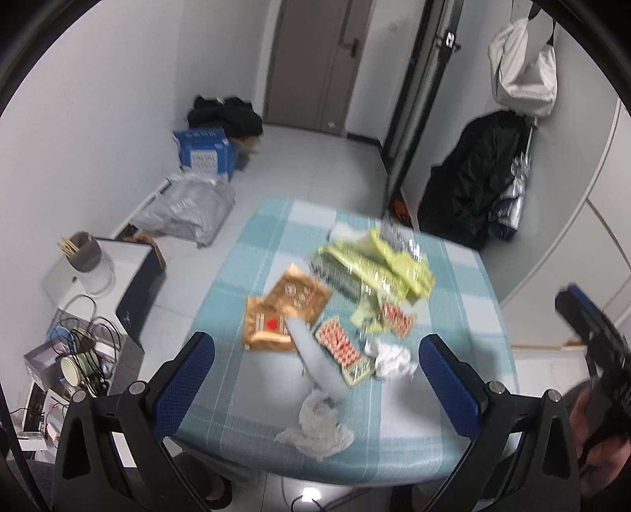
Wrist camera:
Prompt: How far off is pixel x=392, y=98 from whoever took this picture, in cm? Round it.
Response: 181 centimeters

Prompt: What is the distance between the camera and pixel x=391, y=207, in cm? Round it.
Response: 113 centimeters

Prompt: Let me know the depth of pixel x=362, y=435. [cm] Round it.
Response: 19 centimeters

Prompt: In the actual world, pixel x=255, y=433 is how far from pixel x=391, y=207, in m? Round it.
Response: 1.14 meters

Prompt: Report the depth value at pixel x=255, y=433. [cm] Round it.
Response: 17 centimeters

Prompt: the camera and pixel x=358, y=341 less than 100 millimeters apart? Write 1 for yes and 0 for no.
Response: 0

